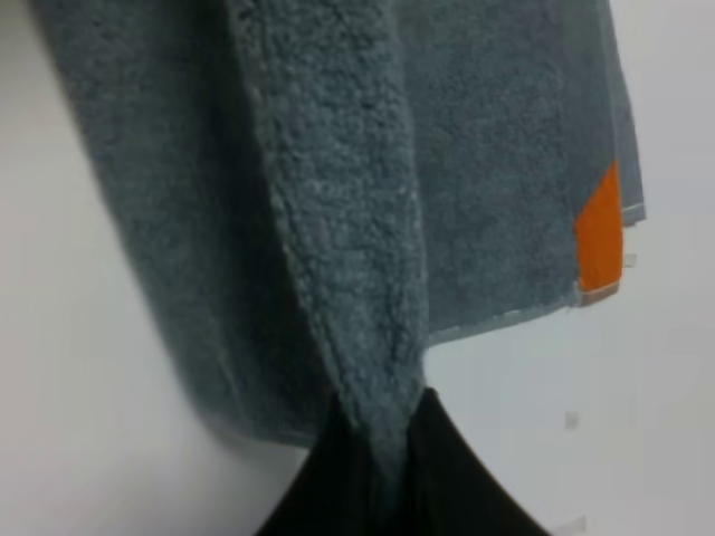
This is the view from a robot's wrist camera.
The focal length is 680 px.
- How far into the scene is point 113,411, counting from the camera, in inches? Format: JSON
- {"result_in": 9.2}
- camera to point 698,410 distance pls
Give it in inches. Format: JSON
- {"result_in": 11.3}
- Compute the norm of the vector from point 134,299 to point 10,93. Give it in inches. Format: JSON
- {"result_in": 2.9}
- Straight-line distance, point 659,93 to point 698,410, in inches? Format: JSON
- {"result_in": 5.2}
- How far is point 659,93 from me, looking through this camera, in inches? Format: JSON
- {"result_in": 9.9}
